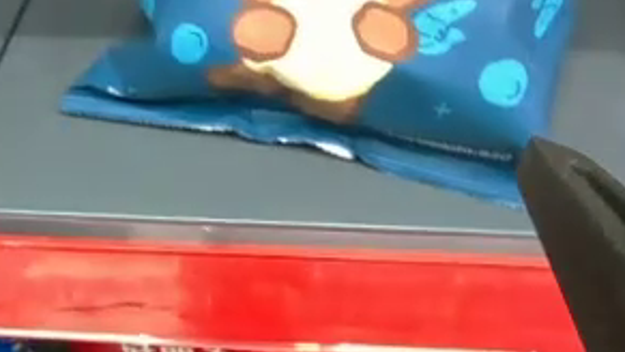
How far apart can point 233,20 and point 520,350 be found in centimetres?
17.1

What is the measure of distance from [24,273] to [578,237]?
0.209m

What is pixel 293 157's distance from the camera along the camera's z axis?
0.289m

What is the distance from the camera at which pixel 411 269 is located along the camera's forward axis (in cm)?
26.7

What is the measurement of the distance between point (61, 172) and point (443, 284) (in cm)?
15.4

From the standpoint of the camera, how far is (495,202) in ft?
0.934

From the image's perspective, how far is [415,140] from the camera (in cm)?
29.1

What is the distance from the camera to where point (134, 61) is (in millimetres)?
290

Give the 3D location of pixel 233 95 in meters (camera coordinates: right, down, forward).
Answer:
(-0.033, -0.033, 0.289)

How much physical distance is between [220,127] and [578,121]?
162mm

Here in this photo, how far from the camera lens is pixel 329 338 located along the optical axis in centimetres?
28.1

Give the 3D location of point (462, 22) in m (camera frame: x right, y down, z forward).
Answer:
(0.055, -0.058, 0.276)

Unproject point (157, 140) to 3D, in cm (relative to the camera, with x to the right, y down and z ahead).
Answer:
(-6.5, -1.5, 28.8)

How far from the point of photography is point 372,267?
265 mm

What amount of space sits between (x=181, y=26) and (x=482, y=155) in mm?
130

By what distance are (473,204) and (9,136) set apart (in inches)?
7.51

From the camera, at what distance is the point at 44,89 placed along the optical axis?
307 millimetres

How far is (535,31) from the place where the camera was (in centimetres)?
27.9
